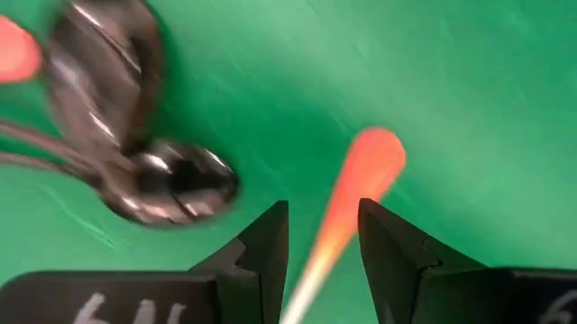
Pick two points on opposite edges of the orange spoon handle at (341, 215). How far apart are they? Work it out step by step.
Physical size ≈ 9.9 cm
Endpoints: (288, 304), (391, 132)
Size in pixels = √((391 - 288)² + (304 - 132)²) = 200 px
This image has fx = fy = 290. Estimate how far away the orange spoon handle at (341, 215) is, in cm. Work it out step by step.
Depth = focal length × physical size / size in pixels = 290 × 9.9 / 200 = 14.4 cm
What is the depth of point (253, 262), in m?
0.061
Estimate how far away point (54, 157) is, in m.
0.121
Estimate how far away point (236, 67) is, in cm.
12.1
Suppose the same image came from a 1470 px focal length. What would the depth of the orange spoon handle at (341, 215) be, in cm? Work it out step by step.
Depth = focal length × physical size / size in pixels = 1470 × 9.9 / 200 = 72.8 cm
